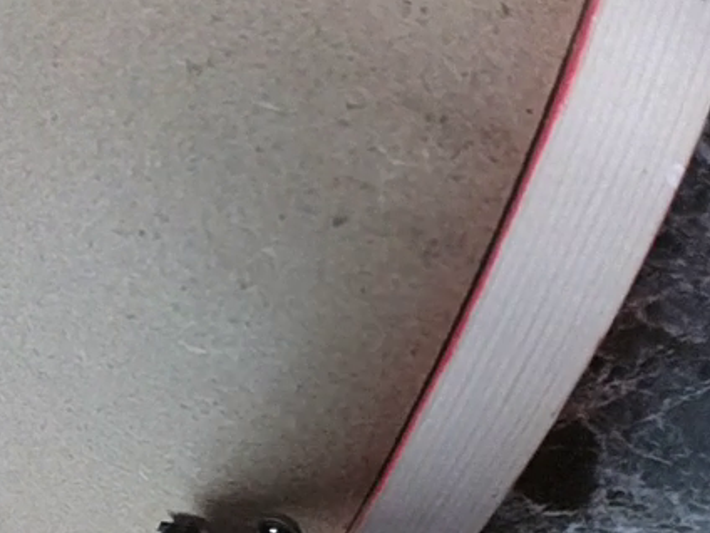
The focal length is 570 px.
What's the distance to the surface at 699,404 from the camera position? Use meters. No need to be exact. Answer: About 0.08 m.
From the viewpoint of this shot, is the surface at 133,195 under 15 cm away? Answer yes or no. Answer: Yes.
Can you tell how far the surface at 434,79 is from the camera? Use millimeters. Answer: About 69 mm from the camera.
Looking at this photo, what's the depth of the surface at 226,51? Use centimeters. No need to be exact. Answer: 7 cm from the camera.
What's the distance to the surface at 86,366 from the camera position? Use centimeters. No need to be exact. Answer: 10 cm from the camera.
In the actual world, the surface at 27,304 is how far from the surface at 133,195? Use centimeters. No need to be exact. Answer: roughly 3 cm
